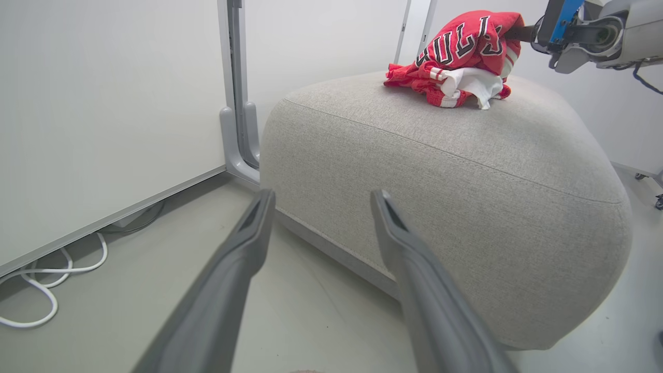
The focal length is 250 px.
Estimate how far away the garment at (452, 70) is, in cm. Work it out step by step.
Physical size ≈ 12.5 cm
Opposite edges: (450, 107), (456, 17)
Size in the image = √((456 − 450)² + (107 − 17)²) = 90 px
Depth = focal length × physical size ÷ size in the image = 250 × 12.5 ÷ 90 = 34.7 cm
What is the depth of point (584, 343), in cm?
44.8
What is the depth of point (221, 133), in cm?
68.7
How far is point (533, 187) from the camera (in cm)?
27.2
